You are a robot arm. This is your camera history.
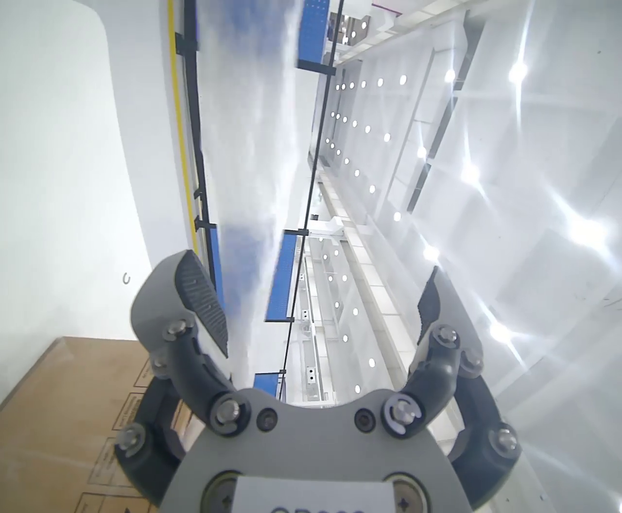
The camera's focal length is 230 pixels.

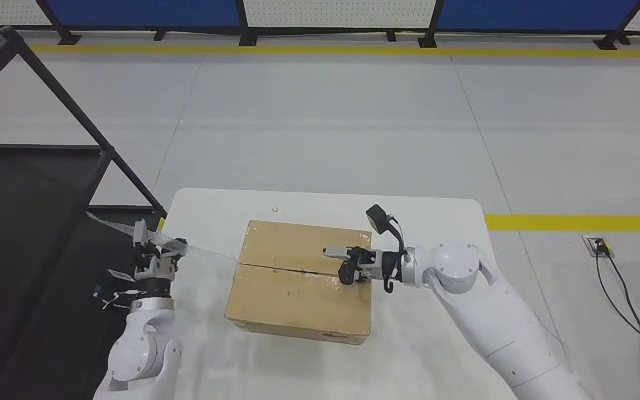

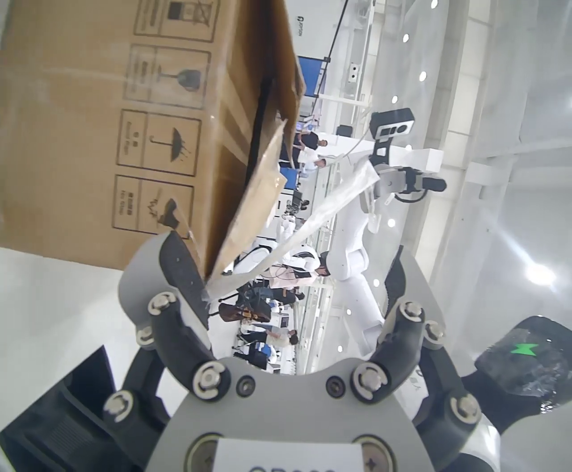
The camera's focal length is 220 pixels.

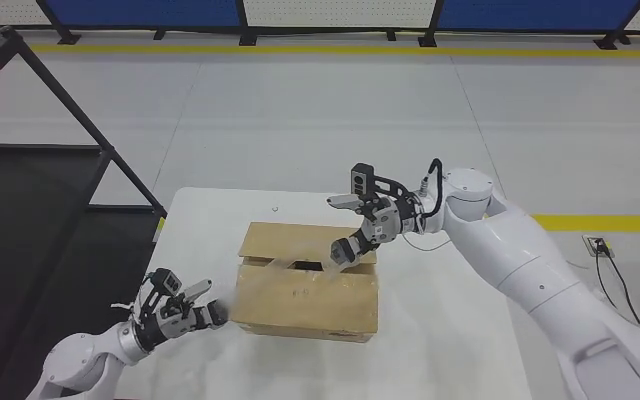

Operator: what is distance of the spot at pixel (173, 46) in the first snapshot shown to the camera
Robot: It's 5.0 feet away.
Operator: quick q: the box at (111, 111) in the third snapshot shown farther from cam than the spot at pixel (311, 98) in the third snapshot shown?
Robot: No
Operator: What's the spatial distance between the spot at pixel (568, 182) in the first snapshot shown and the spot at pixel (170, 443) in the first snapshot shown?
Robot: Around 17.3 feet, point to point.
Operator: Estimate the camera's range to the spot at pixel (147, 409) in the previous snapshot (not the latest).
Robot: It's roughly 0.2 feet from the lens.
